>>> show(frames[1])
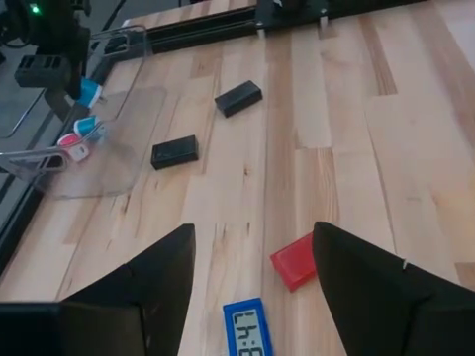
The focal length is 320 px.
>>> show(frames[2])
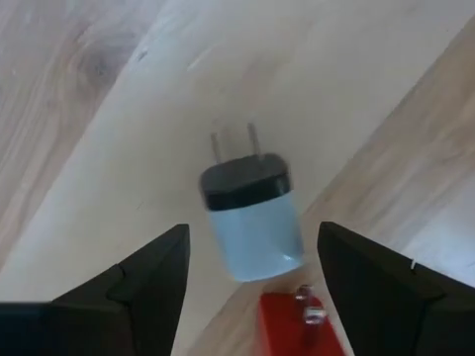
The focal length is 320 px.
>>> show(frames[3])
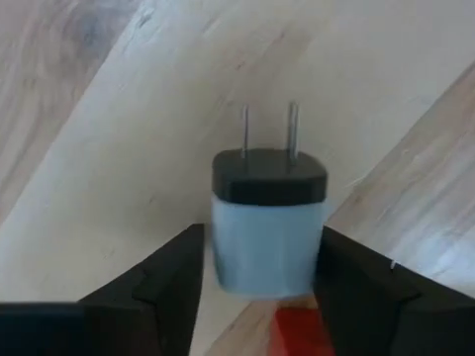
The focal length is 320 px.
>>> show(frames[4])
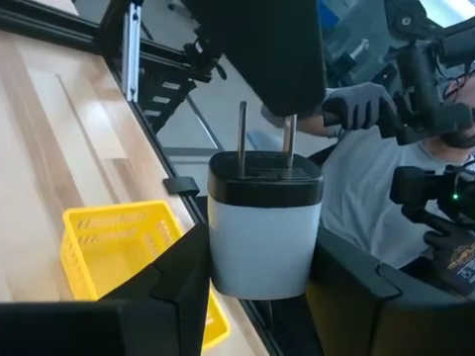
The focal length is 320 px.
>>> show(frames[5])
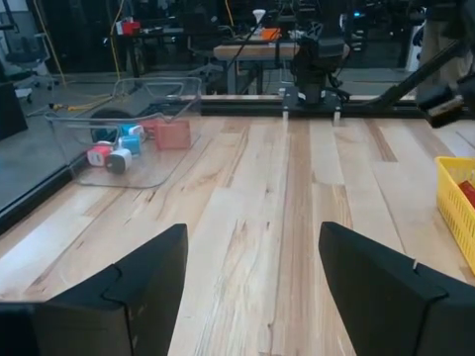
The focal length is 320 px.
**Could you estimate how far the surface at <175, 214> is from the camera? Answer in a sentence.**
It's about 39.8 centimeters away.

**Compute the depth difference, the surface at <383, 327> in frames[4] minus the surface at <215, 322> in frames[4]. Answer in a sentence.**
That's about -24.7 centimeters.

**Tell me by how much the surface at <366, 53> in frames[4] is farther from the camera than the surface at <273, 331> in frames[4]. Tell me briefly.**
351.3 centimeters more distance.

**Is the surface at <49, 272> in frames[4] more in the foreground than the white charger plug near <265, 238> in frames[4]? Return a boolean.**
false

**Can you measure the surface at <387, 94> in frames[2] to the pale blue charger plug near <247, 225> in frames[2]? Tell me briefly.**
About 7.4 centimeters.

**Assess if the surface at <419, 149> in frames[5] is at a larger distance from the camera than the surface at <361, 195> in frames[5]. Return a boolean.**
true

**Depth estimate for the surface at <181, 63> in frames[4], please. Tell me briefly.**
Somewhere near 70.9 centimeters.

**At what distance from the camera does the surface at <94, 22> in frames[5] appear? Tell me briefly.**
Roughly 432.8 centimeters from the viewpoint.

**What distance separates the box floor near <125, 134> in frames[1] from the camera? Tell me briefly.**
Roughly 49.9 centimeters.

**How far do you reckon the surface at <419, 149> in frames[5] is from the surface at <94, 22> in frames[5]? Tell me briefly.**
About 488.3 centimeters, straight-line.

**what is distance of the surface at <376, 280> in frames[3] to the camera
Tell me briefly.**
Approximately 6.6 centimeters.

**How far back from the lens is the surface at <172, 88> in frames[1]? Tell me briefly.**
54.8 centimeters, roughly.

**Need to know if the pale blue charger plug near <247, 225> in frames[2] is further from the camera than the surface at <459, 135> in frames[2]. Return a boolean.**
false

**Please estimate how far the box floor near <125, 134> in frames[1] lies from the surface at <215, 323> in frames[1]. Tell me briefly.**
approx 33.0 centimeters

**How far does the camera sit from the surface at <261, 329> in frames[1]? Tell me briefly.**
26.7 centimeters from the camera.

